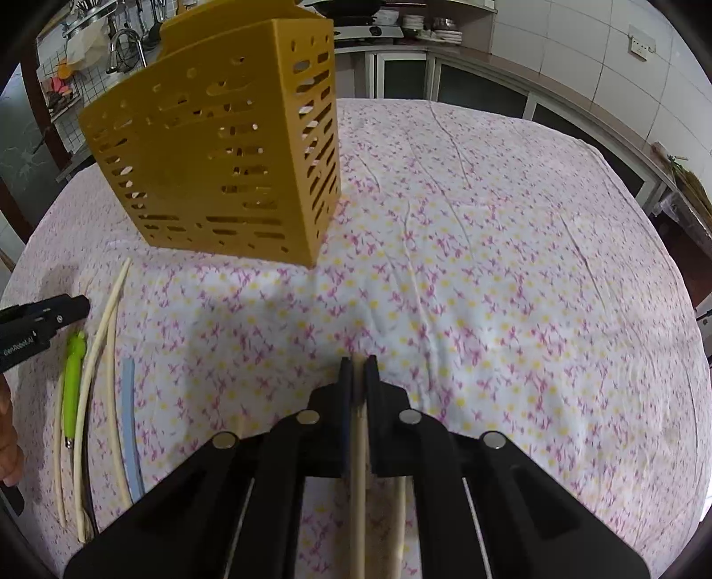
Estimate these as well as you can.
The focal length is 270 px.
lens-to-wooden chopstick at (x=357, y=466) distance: 0.100 m
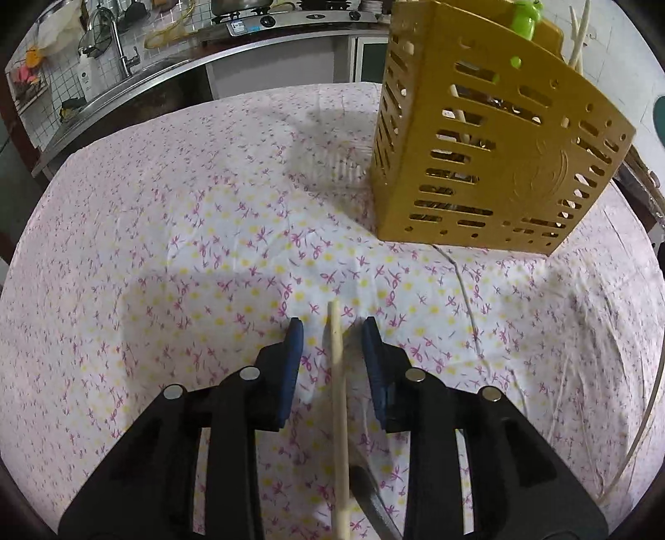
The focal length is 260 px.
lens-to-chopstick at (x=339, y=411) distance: 0.099 m
